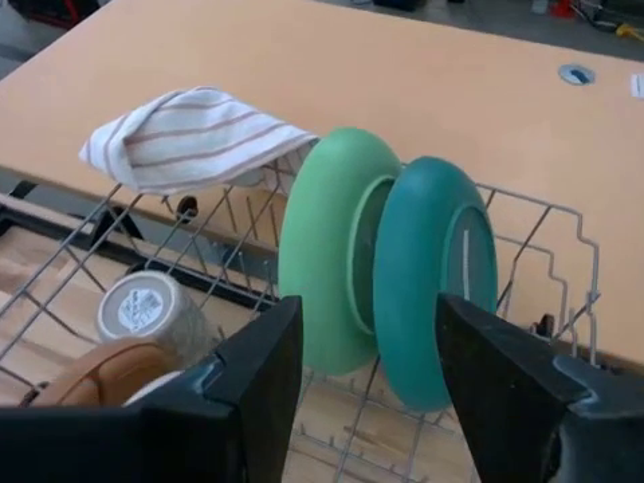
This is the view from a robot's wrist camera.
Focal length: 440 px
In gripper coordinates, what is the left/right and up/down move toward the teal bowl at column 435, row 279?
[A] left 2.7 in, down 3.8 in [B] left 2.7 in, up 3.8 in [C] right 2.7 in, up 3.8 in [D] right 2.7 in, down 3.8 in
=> D
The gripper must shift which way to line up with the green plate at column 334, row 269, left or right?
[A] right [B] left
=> B
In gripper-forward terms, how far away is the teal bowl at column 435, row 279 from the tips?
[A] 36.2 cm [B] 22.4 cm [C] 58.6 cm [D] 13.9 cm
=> B
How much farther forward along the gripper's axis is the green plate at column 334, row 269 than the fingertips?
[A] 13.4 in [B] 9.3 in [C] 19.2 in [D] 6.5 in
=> B
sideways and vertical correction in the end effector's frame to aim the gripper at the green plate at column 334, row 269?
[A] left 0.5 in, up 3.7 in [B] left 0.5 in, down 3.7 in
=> B
